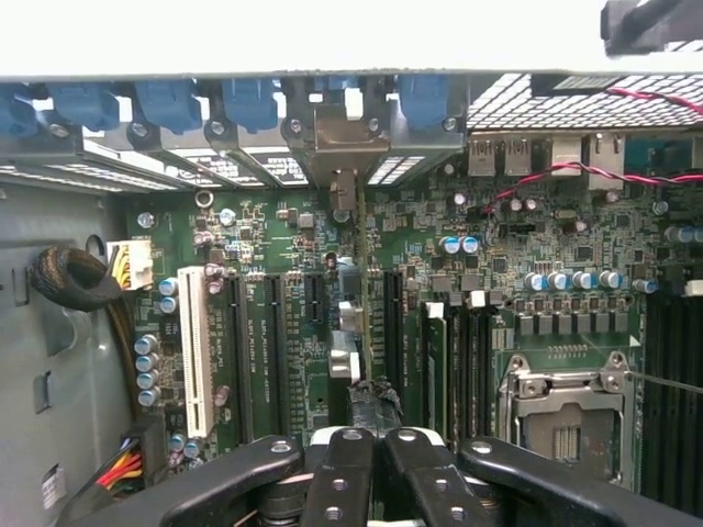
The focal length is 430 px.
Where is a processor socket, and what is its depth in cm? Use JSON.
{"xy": [572, 417], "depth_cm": 23.5}
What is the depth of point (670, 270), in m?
0.231
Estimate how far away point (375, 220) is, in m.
0.225
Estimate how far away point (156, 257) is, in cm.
22.2
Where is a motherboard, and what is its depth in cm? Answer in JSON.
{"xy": [494, 321], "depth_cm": 23.1}
